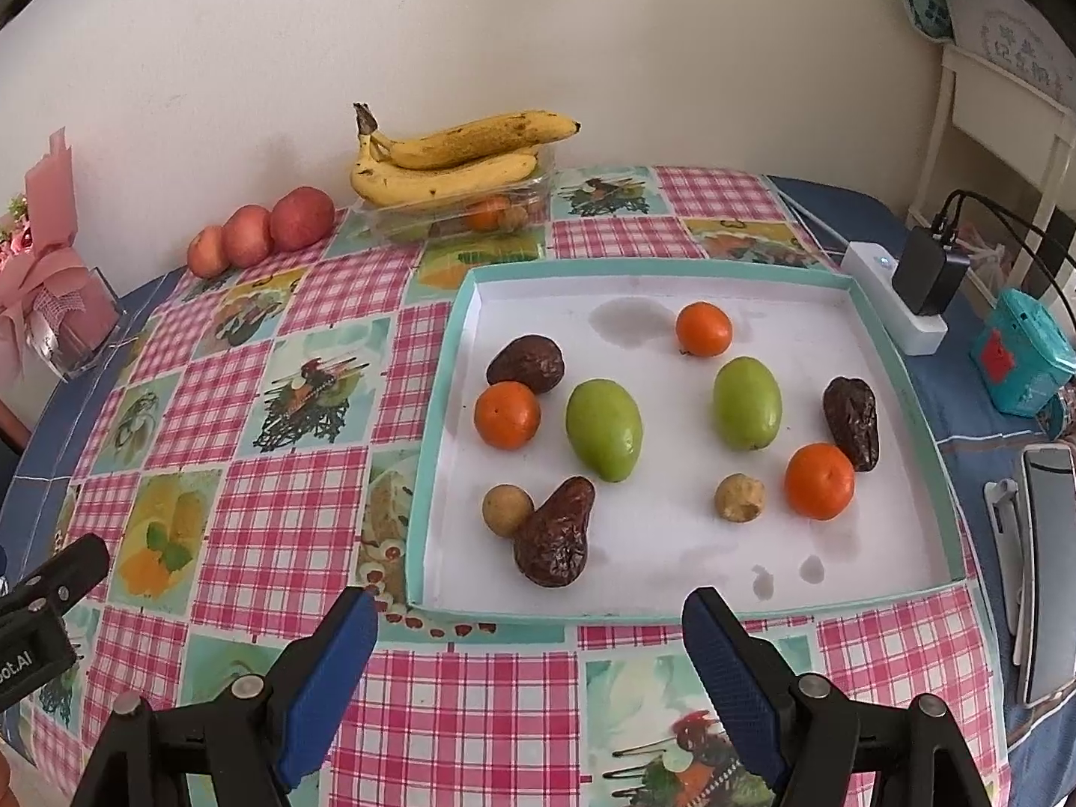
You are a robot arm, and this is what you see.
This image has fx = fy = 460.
Which of the two, the pale knobbly fruit at (738, 498) or the green fruit at (605, 431), is physically smaller?
Answer: the pale knobbly fruit
Given the wrinkled dark fruit at (551, 542), is the pale knobbly fruit at (738, 498) left or right of it in the image?
Answer: right
Does the wrinkled dark fruit at (551, 542) come in narrower than 1.3 centimetres? Answer yes or no.
Answer: no
How must the green fruit at (605, 431) translate in the camera frame (left/right, up/down, forward/back) to arrive where the pale knobbly fruit at (738, 498) is? Use centimeters.
Answer: right by 6.3 centimetres, down by 3.2 centimetres, back by 1.6 centimetres
